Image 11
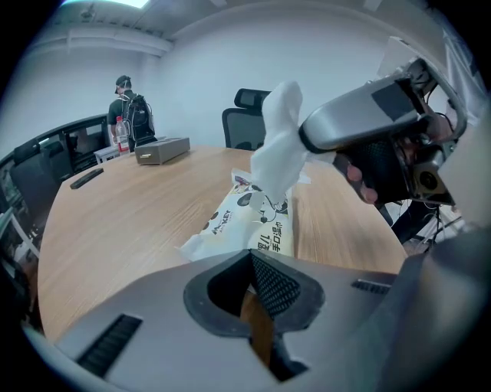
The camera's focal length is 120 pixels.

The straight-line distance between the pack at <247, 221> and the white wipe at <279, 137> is 3 in.
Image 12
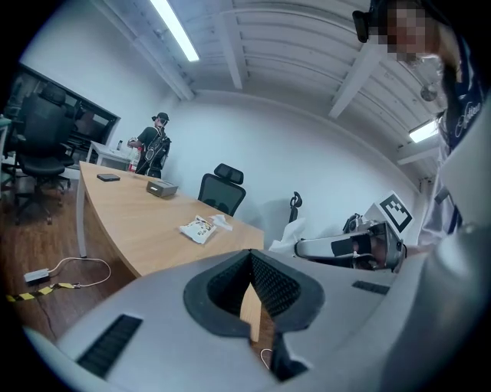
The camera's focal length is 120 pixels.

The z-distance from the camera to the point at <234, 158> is 70 in.
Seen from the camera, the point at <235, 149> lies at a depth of 70 in.
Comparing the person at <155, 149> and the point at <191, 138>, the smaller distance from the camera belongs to the person at <155, 149>.
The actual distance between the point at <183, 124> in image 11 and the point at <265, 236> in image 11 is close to 80 in.
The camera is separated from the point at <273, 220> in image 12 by 65 in.
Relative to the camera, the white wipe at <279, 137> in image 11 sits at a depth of 3 in.
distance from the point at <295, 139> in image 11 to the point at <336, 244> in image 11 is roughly 6 in
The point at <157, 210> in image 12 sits 18 in from the camera.
